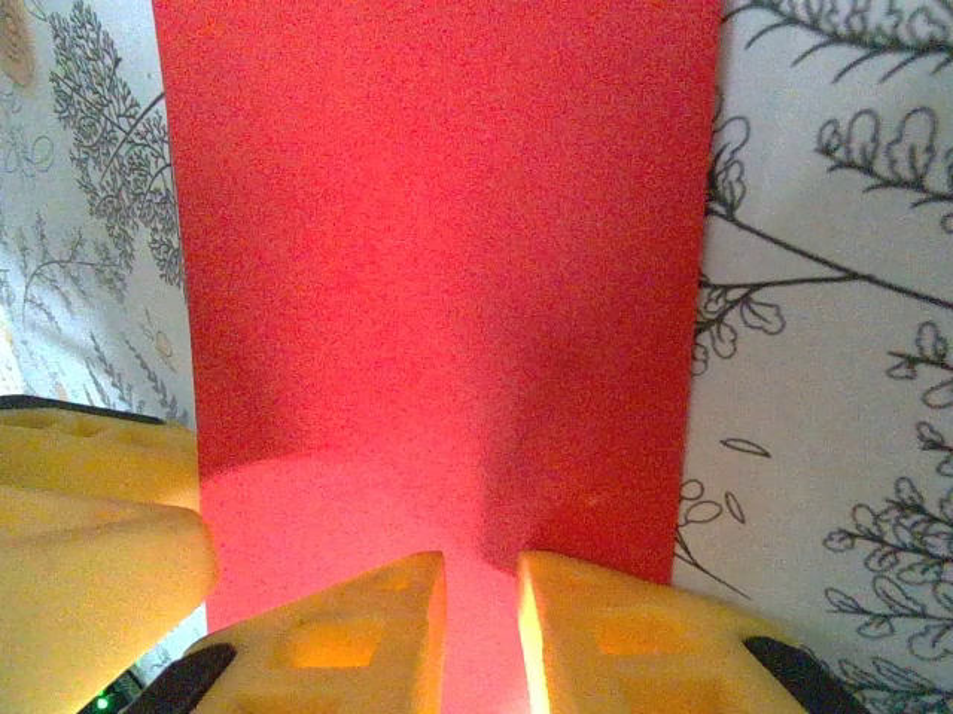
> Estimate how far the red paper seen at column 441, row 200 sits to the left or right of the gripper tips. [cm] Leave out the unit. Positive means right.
-0.6
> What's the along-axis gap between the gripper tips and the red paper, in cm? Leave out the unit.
0.9
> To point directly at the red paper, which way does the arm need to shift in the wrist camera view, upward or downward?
up
